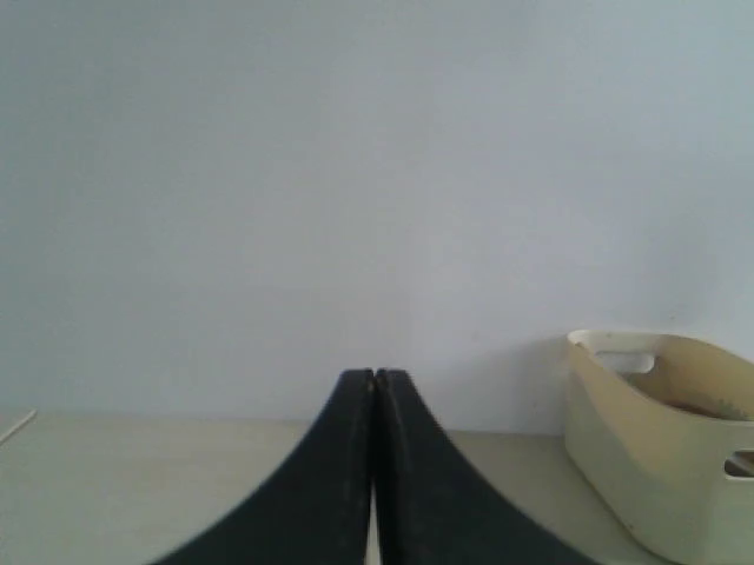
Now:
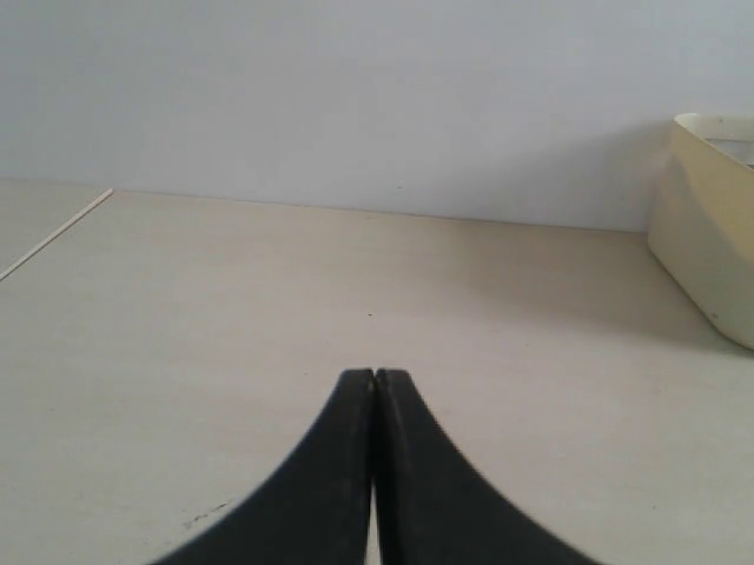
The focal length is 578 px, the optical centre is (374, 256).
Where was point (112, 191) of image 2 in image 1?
[35, 412]
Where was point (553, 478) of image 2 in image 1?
out of view
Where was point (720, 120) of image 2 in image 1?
[608, 335]
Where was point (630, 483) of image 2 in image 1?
out of view
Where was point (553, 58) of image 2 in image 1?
[460, 284]
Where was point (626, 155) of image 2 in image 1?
[533, 366]
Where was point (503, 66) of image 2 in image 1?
[419, 290]
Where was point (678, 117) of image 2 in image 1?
[571, 334]
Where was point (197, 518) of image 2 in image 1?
out of view
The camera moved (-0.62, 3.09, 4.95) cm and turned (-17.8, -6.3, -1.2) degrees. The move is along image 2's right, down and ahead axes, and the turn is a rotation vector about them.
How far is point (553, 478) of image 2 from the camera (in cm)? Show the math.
Match in image 1: out of view, so can't triangulate
Depth by eye ≈ 36.1 cm
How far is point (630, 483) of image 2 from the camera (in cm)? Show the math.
Match in image 1: out of view, so can't triangulate
Depth by eye ≈ 36.1 cm
